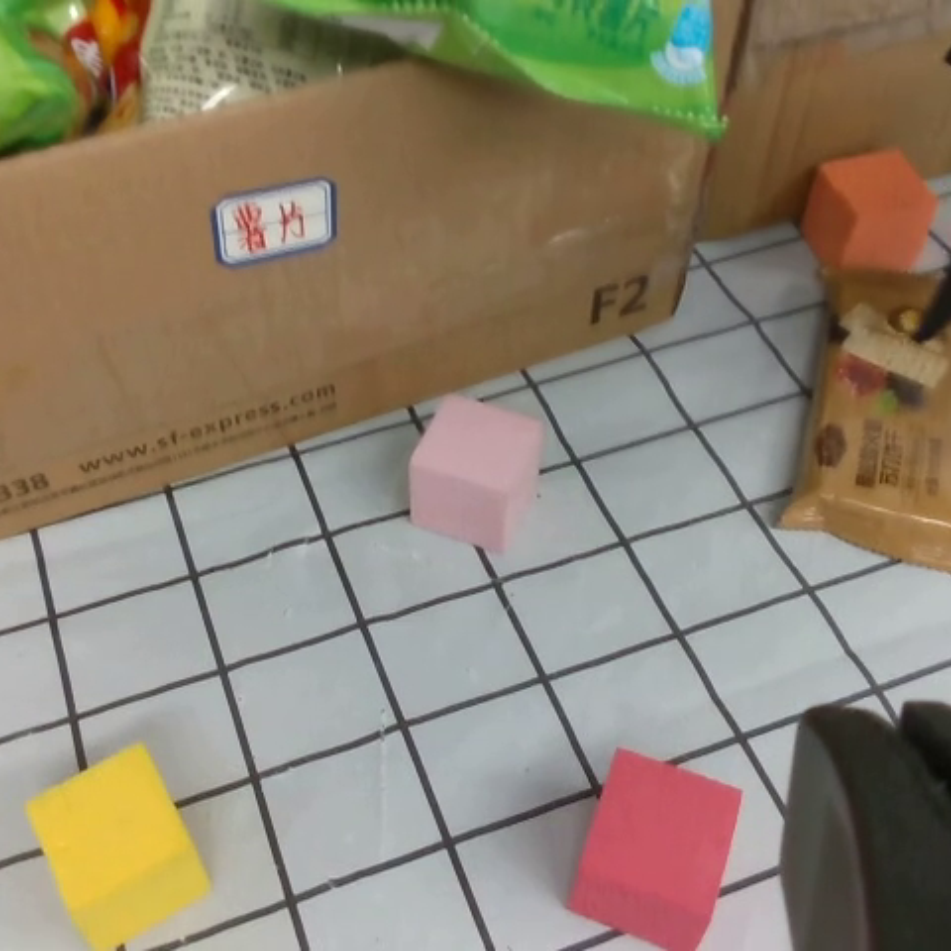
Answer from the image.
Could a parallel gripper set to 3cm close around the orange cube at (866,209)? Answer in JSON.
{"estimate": false}
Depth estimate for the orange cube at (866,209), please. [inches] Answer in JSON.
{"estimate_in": 19.0}
